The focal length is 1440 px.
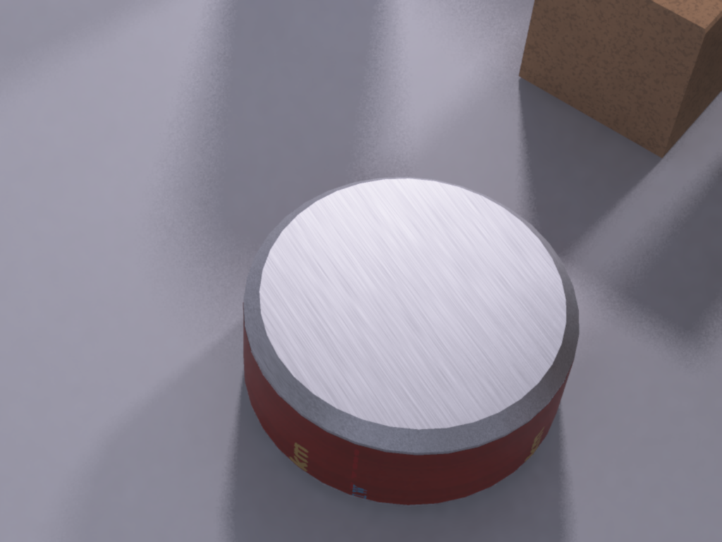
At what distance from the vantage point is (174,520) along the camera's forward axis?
35.7 cm

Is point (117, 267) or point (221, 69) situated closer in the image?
point (117, 267)

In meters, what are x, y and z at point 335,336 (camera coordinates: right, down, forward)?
(-0.006, 0.016, 0.351)

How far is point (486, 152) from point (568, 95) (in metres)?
0.034

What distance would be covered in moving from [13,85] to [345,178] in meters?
0.107

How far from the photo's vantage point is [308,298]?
0.357 m

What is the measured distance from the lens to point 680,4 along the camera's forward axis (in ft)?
1.320

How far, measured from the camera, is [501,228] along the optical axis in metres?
0.374

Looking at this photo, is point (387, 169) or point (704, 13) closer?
point (704, 13)

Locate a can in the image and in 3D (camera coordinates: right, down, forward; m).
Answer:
(407,340), at (0.011, 0.017, 0.351)

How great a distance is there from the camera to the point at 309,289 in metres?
0.358

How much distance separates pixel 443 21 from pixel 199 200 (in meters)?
0.109

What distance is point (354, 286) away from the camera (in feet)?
1.181

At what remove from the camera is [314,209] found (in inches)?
14.72

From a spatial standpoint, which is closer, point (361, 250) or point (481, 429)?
point (481, 429)

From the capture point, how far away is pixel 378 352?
348mm

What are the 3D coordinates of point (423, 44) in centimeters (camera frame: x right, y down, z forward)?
(2.0, -7.3, 46.3)

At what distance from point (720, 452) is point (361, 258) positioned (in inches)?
4.27
